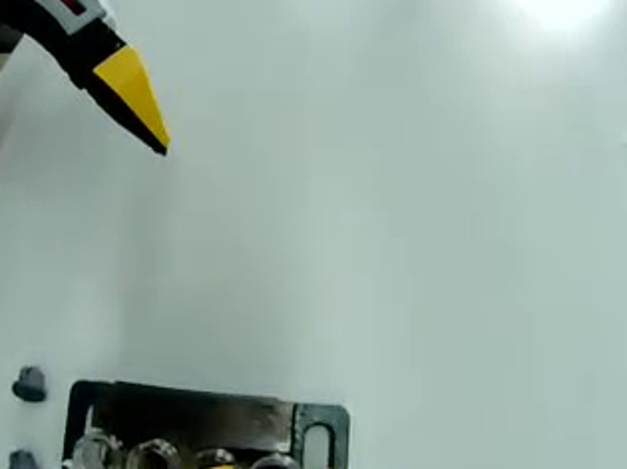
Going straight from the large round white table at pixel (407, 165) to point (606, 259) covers seventeen centimetres.
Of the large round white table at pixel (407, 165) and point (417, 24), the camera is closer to the large round white table at pixel (407, 165).
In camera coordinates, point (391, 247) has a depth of twenty-four centimetres.
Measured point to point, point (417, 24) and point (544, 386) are thirty-one centimetres apart.
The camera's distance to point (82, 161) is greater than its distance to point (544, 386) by three centimetres.
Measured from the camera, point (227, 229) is twenty-three centimetres away.
